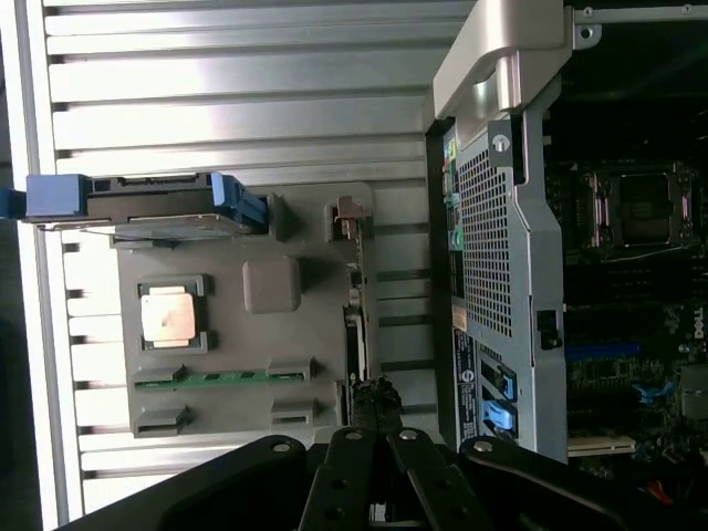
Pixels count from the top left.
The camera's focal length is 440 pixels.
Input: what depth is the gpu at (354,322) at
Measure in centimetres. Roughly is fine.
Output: 30 cm
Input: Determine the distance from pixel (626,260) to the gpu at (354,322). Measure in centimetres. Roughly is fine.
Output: 24 cm
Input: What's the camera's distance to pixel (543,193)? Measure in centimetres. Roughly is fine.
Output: 22 cm
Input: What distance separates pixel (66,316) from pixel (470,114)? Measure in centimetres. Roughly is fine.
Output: 36 cm
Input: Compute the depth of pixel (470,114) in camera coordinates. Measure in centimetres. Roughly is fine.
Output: 28 cm
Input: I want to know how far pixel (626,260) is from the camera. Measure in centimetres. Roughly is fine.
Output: 36 cm
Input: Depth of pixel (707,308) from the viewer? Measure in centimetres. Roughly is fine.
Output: 37 cm
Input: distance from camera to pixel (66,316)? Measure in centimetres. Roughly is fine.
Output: 37 cm
